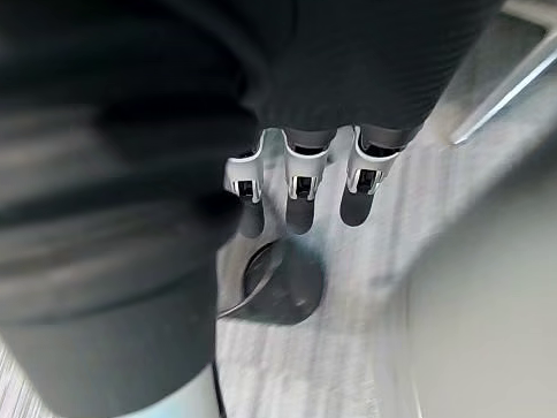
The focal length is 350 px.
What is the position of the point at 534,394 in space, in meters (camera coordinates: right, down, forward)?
(0.080, 0.058, 0.103)

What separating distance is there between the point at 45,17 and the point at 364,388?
642 millimetres

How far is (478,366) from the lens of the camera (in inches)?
4.54

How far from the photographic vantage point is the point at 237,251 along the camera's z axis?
28.14 inches

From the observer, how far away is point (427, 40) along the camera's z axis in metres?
0.066

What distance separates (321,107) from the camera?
81mm

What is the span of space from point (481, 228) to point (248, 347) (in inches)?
25.15

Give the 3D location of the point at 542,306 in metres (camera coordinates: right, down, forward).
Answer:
(0.087, 0.032, 0.111)

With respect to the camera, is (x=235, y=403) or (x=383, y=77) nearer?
(x=383, y=77)

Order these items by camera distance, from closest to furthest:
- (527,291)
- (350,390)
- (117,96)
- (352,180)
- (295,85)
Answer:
(117,96) → (295,85) → (527,291) → (352,180) → (350,390)

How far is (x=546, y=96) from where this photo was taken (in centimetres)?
57.9

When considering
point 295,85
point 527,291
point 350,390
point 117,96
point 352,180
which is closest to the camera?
point 117,96

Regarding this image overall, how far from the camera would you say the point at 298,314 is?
631 millimetres

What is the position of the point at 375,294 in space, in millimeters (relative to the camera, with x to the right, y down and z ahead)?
(175, 153, 612)

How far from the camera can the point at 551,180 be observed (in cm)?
12.5

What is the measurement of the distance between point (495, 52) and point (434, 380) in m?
0.703

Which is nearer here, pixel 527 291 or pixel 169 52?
pixel 169 52

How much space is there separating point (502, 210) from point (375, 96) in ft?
0.290

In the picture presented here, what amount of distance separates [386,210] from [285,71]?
62.4 cm

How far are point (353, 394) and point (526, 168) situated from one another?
1.798 feet

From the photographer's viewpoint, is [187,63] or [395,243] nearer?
[187,63]

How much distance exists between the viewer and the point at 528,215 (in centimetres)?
12.5

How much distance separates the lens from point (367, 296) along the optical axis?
618mm
